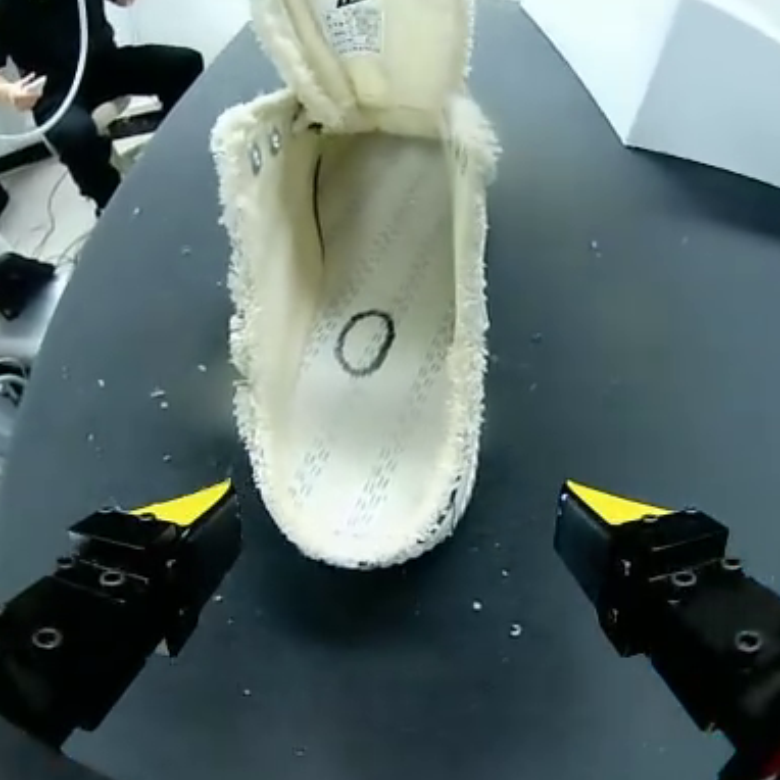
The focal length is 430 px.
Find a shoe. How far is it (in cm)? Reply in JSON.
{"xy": [356, 297], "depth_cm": 19.2}
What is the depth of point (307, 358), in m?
0.174
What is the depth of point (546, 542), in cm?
15.1
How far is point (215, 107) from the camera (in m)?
0.296
